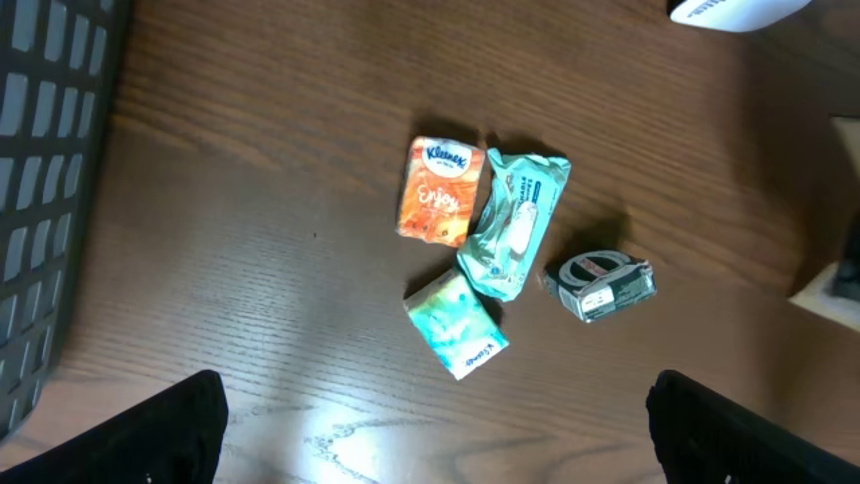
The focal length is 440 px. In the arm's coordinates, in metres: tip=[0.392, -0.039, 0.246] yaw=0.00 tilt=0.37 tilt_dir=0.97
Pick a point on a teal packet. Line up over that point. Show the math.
Teal packet: pixel (497, 253)
Where the gripper would land: (362, 236)
Error right in the image ≈ 0.098 m
Error up in the image ≈ -0.010 m
Image right, in the arm's axes = (cos(yaw), sin(yaw)) = (cos(0.00), sin(0.00)) = (1.000, 0.000)
Image up, in the arm's axes = (-sin(yaw), cos(yaw)) = (0.000, 1.000)
Move = error right × image right + error up × image up = 0.098 × (1.000, 0.000) + (-0.010) × (0.000, 1.000) = (0.098, -0.010) m
Goal = tip + move = (0.392, -0.039) + (0.098, -0.010) = (0.490, -0.049) m
Length of the move = √(0.098² + (-0.010)²) = 0.099 m
Lined up before the move (within 0.02 m)? 0.099 ≥ 0.02, so no
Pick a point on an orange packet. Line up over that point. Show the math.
Orange packet: pixel (446, 162)
Where the gripper would land: (362, 236)
Error right in the image ≈ 0.059 m
Error up in the image ≈ 0.057 m
Image right, in the arm's axes = (cos(yaw), sin(yaw)) = (cos(0.00), sin(0.00)) = (1.000, 0.000)
Image up, in the arm's axes = (-sin(yaw), cos(yaw)) = (0.000, 1.000)
Move = error right × image right + error up × image up = 0.059 × (1.000, 0.000) + 0.057 × (0.000, 1.000) = (0.059, 0.057) m
Goal = tip + move = (0.392, -0.039) + (0.059, 0.057) = (0.451, 0.018) m
Length of the move = √(0.059² + 0.057²) = 0.082 m
Lined up before the move (within 0.02 m)? 0.082 ≥ 0.02, so no
